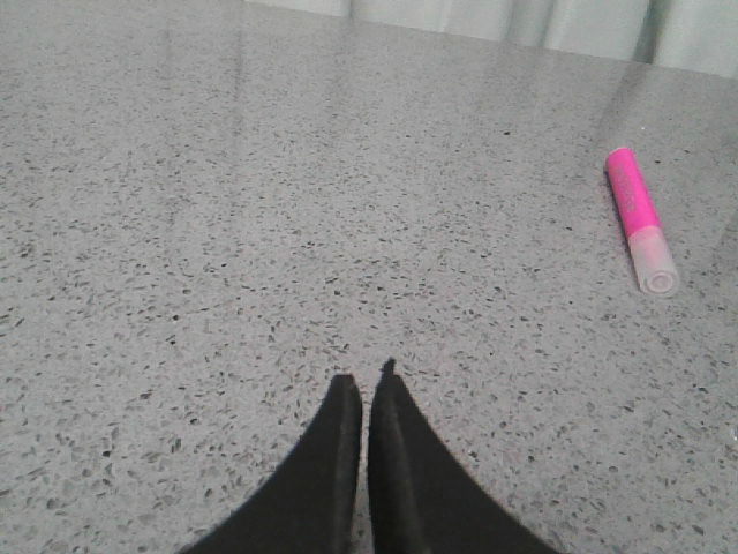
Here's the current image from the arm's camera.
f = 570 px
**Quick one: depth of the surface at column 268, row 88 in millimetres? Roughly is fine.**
381

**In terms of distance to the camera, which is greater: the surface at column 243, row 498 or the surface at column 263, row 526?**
surface at column 243, row 498

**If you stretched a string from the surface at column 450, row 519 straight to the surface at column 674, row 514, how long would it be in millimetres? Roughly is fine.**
124

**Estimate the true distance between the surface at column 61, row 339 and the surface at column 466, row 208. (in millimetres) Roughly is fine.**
186

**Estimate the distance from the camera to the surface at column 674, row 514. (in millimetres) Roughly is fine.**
159

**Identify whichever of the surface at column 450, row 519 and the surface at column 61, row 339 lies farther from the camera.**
surface at column 61, row 339

